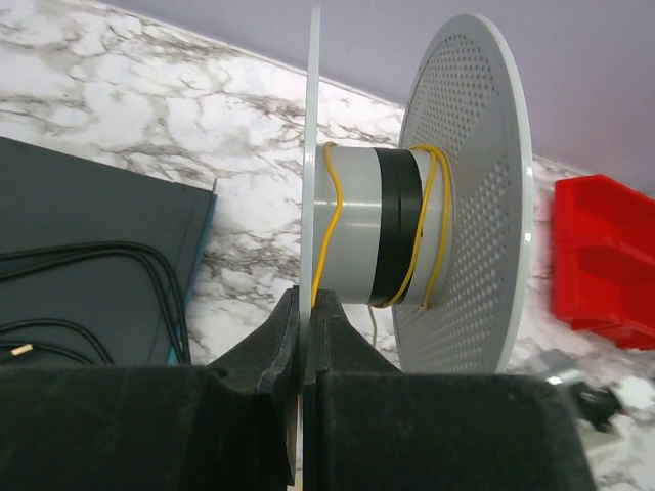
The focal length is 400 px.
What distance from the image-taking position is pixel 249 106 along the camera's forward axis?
548 mm

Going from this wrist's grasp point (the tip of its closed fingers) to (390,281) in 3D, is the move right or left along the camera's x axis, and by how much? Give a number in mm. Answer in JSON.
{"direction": "right", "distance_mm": 34}

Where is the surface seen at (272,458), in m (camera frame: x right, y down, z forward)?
(-0.009, 0.033, 0.063)

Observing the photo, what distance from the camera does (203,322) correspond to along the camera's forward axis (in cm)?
42.8

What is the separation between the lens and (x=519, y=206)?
0.119 metres

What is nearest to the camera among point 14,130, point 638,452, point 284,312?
point 284,312

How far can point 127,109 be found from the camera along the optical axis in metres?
0.487

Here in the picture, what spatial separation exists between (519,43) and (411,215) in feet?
1.639

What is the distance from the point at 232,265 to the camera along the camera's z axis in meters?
0.461

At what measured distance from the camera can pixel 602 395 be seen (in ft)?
0.733

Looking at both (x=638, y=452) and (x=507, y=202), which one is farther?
(x=638, y=452)

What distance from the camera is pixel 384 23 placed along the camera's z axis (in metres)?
0.530

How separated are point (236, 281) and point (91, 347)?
0.516ft

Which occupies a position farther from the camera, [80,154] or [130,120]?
[130,120]

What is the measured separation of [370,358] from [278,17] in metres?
0.573

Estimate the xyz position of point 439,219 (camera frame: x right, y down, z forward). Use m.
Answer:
(0.048, -0.014, 0.175)

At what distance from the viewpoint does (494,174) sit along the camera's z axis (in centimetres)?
13.6

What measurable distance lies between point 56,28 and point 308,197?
57.0 centimetres

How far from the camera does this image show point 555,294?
0.587 meters

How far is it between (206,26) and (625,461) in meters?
0.837

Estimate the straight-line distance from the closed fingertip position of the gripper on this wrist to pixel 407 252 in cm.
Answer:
5.3

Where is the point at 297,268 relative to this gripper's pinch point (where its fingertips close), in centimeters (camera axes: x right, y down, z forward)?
(-3.3, 0.3, 33.6)

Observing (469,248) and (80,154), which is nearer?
(469,248)

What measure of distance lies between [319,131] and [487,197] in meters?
0.464

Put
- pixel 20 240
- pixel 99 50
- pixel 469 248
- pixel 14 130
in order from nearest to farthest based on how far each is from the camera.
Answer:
pixel 469 248 → pixel 20 240 → pixel 14 130 → pixel 99 50

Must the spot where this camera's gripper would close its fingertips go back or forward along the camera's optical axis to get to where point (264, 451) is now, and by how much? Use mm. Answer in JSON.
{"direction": "back", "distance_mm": 91}

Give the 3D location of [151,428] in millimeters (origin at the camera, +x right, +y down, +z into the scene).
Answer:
(-14, 14, 32)
